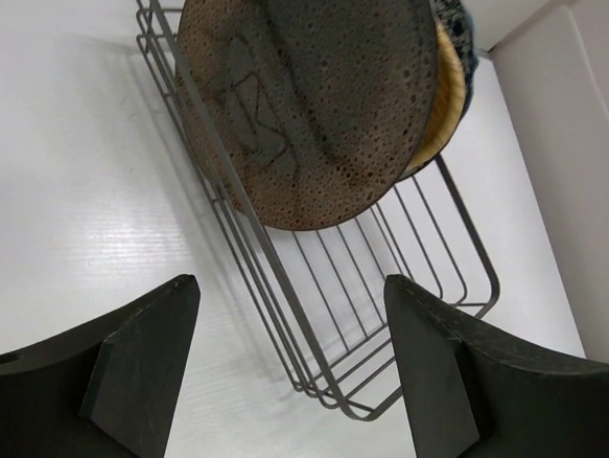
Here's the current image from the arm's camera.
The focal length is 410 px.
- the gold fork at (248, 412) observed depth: not in frame
- brown plate (x, y): (313, 95)
- direct distance the spot at (183, 200)–the spot at (31, 35): 7.3 in
